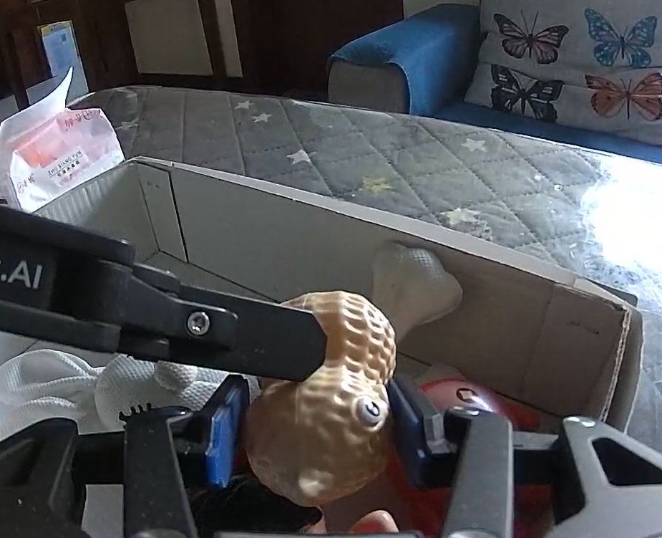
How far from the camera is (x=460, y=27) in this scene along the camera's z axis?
56.39 inches

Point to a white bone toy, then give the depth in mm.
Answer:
(414, 279), 206 mm

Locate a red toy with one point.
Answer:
[468, 401]

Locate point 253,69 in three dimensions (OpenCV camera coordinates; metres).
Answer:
(-0.397, -1.028, 2.606)

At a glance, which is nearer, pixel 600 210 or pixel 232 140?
pixel 600 210

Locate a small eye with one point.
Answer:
(369, 412)

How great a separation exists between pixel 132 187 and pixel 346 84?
41.03 inches

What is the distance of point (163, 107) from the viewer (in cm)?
60.6

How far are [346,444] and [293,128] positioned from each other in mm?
427

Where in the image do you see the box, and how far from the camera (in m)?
(497, 258), 0.201 m

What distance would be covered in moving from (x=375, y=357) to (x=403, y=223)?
0.327 feet

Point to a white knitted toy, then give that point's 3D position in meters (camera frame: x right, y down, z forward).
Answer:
(60,380), at (-0.120, 0.050, 0.213)

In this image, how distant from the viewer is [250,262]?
29.0 centimetres

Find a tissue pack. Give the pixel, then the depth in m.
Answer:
(46, 165), 0.394 m

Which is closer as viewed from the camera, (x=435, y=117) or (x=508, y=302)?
(x=508, y=302)

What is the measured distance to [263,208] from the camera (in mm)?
263

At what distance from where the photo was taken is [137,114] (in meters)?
0.601

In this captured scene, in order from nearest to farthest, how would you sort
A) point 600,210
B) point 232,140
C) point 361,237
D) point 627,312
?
point 627,312 < point 361,237 < point 600,210 < point 232,140

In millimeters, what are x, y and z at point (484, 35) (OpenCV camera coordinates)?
(468, -702, 1457)

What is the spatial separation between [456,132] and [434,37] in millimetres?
996

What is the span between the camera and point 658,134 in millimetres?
1173

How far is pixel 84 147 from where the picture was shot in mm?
424

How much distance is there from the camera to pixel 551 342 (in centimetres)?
19.8
